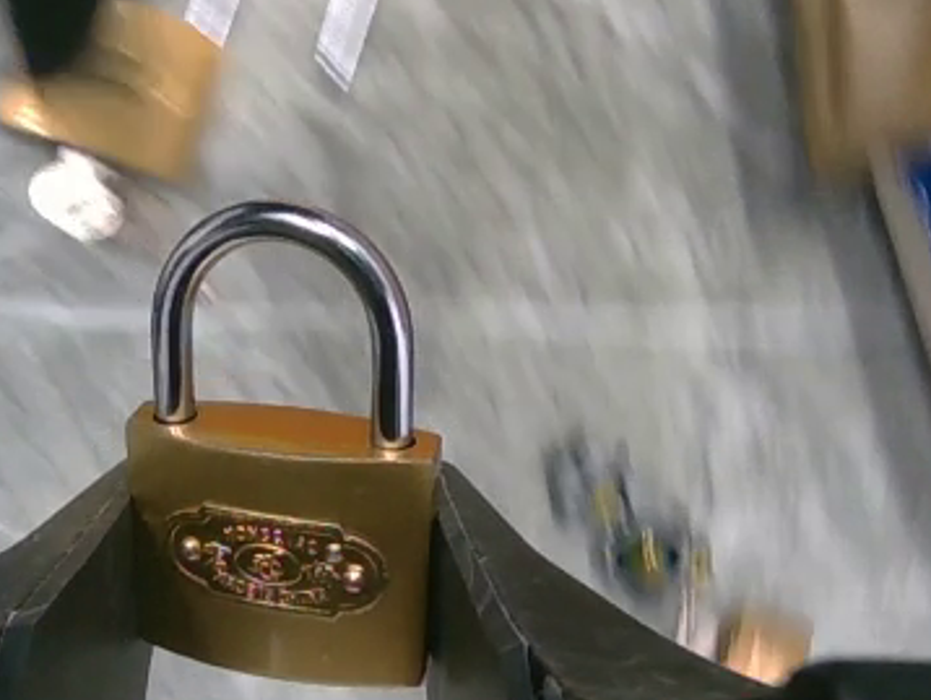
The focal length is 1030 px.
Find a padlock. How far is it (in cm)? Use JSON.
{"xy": [284, 519], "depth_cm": 12.5}
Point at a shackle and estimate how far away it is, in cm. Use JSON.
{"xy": [248, 222], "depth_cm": 12.9}
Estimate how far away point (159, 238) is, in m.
0.31
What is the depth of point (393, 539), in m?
0.12
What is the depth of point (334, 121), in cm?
31.9
